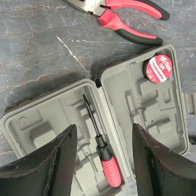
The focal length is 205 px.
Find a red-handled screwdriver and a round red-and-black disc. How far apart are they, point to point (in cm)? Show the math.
Red-handled screwdriver: at (108, 161), depth: about 30.4 cm
Round red-and-black disc: at (159, 68), depth: about 29.9 cm
Gap in the image plane: about 15.7 cm
Depth gap = 30.4 - 29.9 = 0.5 cm
Distance = sqrt(gap in the image plane^2 + depth gap^2) = sqrt(15.7^2 + 0.5^2) = 15.7 cm
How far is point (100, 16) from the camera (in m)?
0.249
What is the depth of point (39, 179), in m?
0.065
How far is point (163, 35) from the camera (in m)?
0.316
